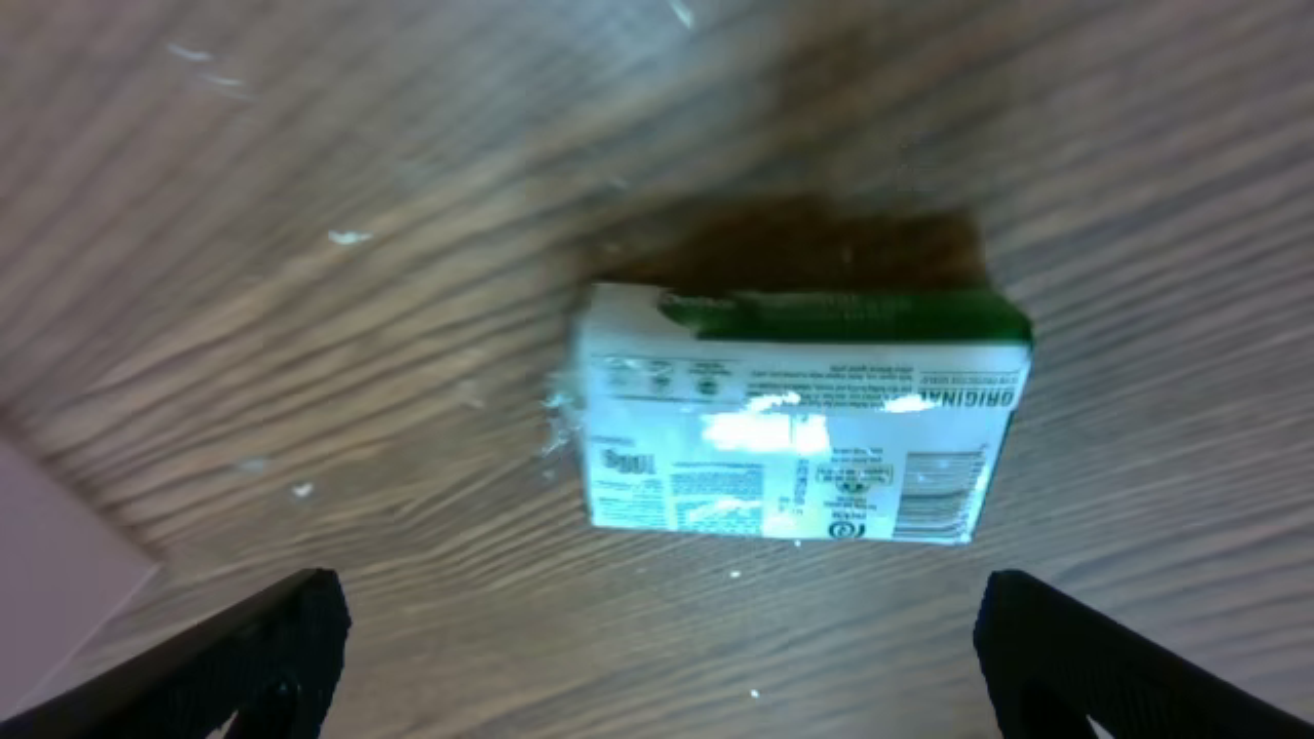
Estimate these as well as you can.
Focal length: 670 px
What length does the green-and-white Dettol soap packet located at x=801, y=411 have?
[A] 5.3 centimetres [B] 8.1 centimetres
Answer:
[B]
4 centimetres: is the green-and-white Dettol soap packet located at x=801, y=411 wider than that?
[A] Yes [B] No
Answer:
[A]
